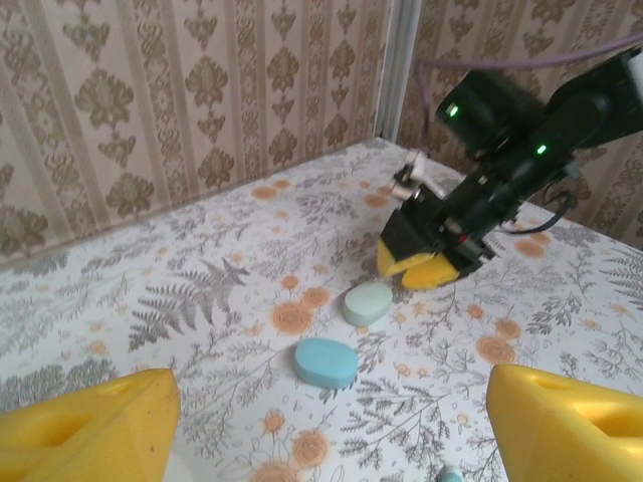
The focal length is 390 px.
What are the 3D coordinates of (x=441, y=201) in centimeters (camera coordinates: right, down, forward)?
(11.0, -3.8, 37.0)

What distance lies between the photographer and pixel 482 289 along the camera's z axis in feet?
1.598

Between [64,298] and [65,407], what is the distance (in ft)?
1.404

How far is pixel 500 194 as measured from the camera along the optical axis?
36.3cm

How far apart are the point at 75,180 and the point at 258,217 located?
241 mm

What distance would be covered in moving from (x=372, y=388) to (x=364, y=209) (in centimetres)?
31.4

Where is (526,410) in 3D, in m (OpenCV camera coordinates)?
(0.038, 0.032, 0.074)

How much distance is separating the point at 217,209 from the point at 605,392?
0.564 m

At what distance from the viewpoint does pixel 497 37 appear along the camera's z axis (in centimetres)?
66.8

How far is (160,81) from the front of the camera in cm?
51.7

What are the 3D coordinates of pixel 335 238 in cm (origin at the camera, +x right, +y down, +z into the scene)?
(1.4, -0.4, 55.1)

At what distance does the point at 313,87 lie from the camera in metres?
0.711

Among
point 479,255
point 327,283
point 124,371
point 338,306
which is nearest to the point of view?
point 124,371

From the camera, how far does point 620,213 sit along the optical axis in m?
0.635

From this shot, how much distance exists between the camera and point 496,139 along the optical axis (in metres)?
0.368

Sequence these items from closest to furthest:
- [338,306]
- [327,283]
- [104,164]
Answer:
[338,306], [327,283], [104,164]

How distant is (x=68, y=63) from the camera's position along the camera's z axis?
0.438 meters

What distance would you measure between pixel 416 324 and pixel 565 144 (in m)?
0.229

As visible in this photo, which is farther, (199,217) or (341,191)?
(341,191)

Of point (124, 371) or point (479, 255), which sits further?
point (479, 255)

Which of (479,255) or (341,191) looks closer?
(479,255)

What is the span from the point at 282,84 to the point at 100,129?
296mm

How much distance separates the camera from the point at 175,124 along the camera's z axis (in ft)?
1.835
